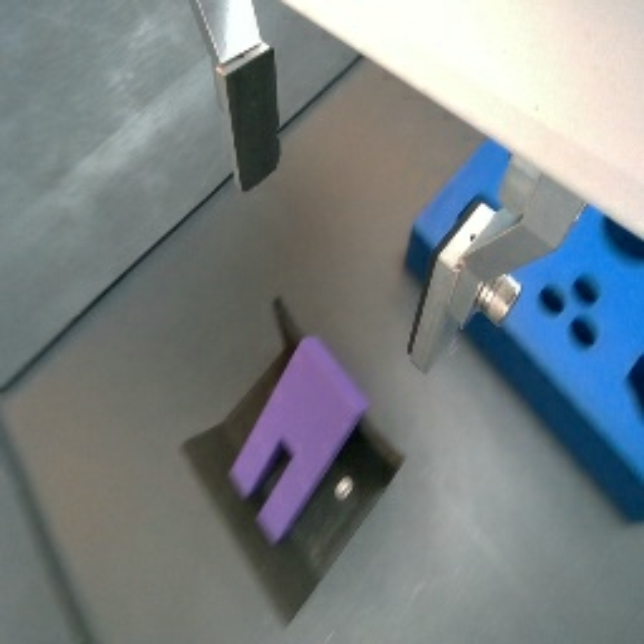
Quick check: how far is pixel (157, 355) from pixel (441, 589)?
Options: 272 mm | 129 mm
-> 272 mm
Say the depth of pixel (441, 589).
Options: 536 mm | 281 mm
-> 281 mm
Tell me which of pixel (486, 554) and pixel (237, 355) sits nearer to the lens.
Options: pixel (237, 355) | pixel (486, 554)
-> pixel (486, 554)
Judge whether pixel (381, 542) lies more than 200 mm away from the camera.
Options: No | Yes
-> Yes
Please estimate how far pixel (381, 542) lies from pixel (51, 393).
Options: 119 mm | 188 mm | 75 mm | 299 mm
-> 299 mm
Estimate the true distance between pixel (237, 355) and pixel (486, 554).
Options: 453 mm | 230 mm | 322 mm
-> 230 mm
